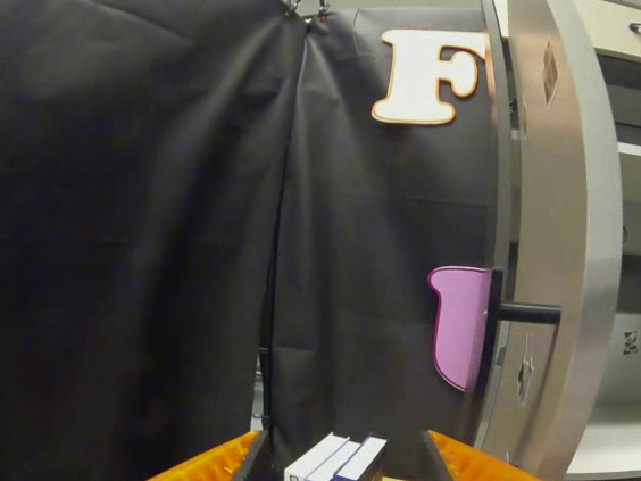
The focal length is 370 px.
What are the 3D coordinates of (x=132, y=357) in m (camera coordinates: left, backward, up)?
(0.268, -0.437, -0.177)

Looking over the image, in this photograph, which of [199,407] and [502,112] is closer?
[502,112]

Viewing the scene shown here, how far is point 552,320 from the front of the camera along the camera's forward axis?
0.132 meters

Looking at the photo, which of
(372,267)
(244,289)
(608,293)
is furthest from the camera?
(372,267)

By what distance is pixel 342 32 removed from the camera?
0.804 meters

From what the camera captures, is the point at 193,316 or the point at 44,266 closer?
the point at 44,266

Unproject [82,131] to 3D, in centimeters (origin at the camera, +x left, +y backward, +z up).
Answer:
(28.8, -35.4, 15.7)

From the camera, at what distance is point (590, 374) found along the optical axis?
0.095 m

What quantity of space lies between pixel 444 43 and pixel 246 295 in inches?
29.76

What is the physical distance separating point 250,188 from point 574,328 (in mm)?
598

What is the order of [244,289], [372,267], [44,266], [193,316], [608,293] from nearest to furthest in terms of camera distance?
[608,293] < [44,266] < [193,316] < [244,289] < [372,267]

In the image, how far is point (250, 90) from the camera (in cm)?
62.5

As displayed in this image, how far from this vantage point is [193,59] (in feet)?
1.629

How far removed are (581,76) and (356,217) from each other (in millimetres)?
634

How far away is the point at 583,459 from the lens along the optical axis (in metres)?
0.282

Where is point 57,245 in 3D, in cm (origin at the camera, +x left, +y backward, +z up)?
(30.8, -34.5, 0.4)

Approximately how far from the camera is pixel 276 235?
2.354ft

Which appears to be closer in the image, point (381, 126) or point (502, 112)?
point (502, 112)

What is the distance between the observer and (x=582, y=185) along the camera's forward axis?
110 millimetres

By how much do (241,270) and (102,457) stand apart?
1.417 ft

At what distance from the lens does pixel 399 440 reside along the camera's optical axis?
0.677 meters

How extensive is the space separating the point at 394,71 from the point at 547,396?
0.801 meters

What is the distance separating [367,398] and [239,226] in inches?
19.07
